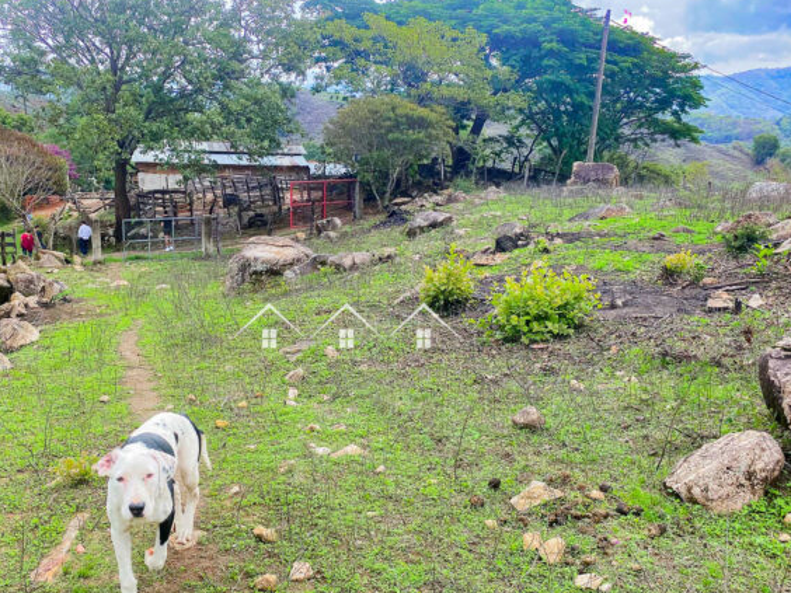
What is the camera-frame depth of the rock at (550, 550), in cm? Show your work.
Edge pixels: (552, 537), (552, 564)
Actual size across the line of sight: about 16.3 cm
Size in the image = 564 - 537 = 27 px
Focal length: about 620 px
Depth = focal length * actual size / size in the image = 620 * 16.3 / 27 = 374.3 cm
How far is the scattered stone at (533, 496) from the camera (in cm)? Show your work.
Edge pixels: (513, 508), (558, 489)
Actual size across the line of sight: about 33.9 cm
Size in the image = sqrt((558 - 513)^2 + (508 - 489)^2) = 49 px
Depth = focal length * actual size / size in the image = 620 * 33.9 / 49 = 428.9 cm
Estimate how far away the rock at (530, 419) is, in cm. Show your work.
Edge pixels: (511, 419), (545, 419)
Actual size across the line of sight: about 28.8 cm
Size in the image = 545 - 511 = 34 px
Depth = focal length * actual size / size in the image = 620 * 28.8 / 34 = 525.2 cm
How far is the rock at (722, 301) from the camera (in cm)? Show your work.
Edge pixels: (706, 301), (736, 301)
Actual size across the line of sight: about 35.5 cm
Size in the image = 736 - 706 = 30 px
Depth = focal length * actual size / size in the image = 620 * 35.5 / 30 = 733.7 cm
